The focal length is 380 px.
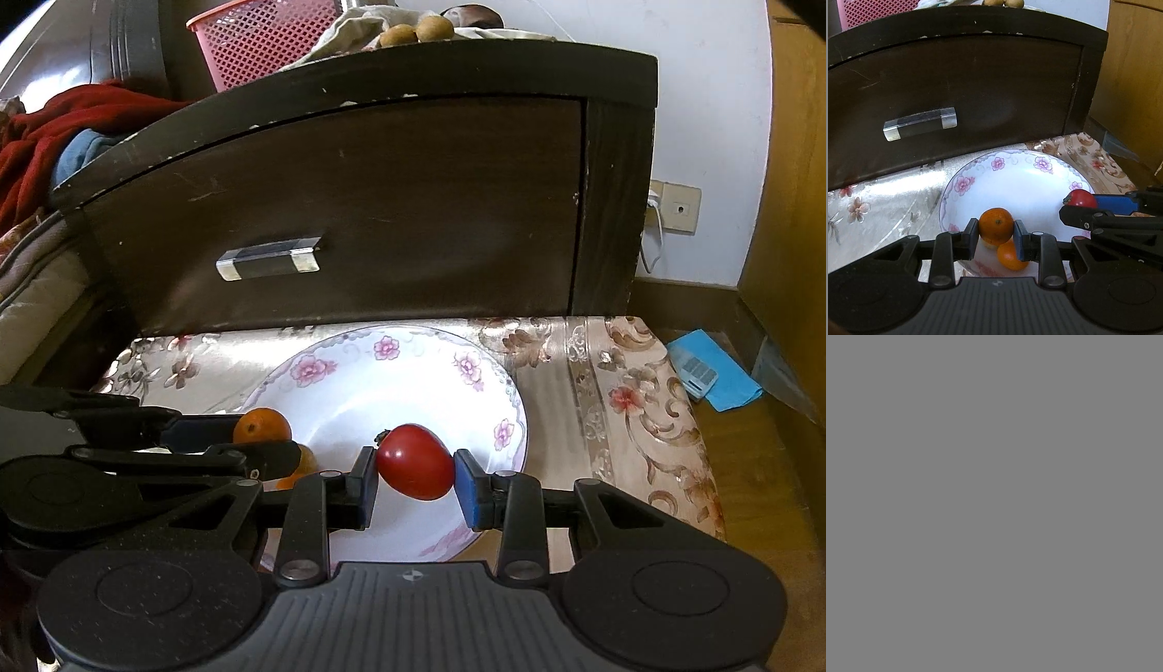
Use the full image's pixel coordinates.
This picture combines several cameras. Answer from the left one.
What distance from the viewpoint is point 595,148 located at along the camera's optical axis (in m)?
0.19

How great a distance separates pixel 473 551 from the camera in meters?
0.18

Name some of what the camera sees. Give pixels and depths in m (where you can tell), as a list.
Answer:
- metal handle (269, 257): 0.263 m
- table (619, 392): 0.237 m
- red tomato (415, 461): 0.137 m
- pink basket (257, 41)
- dark wooden cabinet (387, 206): 0.243 m

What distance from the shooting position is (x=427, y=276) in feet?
0.91

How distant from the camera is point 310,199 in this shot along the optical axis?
0.25 meters

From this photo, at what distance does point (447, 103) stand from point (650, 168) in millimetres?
135

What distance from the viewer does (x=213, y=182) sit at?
0.785 feet

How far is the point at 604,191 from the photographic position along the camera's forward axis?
20.8 cm

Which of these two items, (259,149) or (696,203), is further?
(696,203)

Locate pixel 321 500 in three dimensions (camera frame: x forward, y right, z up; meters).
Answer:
(0.083, -0.022, -0.032)

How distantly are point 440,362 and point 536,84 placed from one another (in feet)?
0.63

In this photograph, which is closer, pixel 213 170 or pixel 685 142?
pixel 213 170

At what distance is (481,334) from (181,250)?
0.27 m

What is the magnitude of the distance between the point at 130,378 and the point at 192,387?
111mm

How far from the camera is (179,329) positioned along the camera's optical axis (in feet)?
1.16

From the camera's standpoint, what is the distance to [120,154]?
21.6cm

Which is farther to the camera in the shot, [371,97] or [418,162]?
[418,162]

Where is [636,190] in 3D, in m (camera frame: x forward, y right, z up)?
(0.201, 0.144, 0.113)
